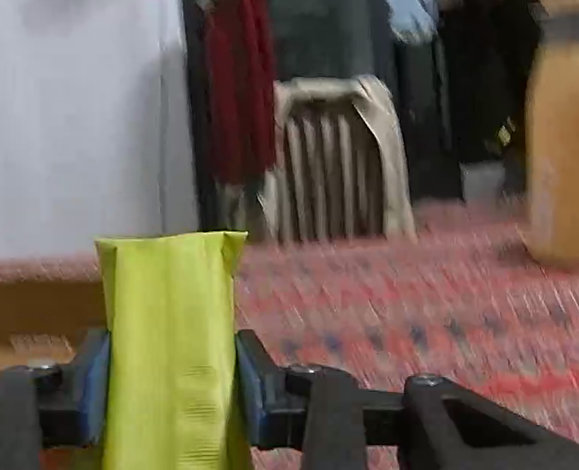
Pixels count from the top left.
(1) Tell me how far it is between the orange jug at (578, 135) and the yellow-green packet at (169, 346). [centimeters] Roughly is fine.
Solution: 58 cm
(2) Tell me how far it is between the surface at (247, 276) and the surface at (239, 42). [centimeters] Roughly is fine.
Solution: 105 cm
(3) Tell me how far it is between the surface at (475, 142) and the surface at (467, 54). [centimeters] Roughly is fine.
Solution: 59 cm
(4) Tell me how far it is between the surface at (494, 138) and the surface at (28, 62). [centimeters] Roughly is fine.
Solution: 302 cm
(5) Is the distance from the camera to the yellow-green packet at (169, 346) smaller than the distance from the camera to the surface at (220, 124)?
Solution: yes
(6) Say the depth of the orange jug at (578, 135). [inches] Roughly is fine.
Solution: 22 in
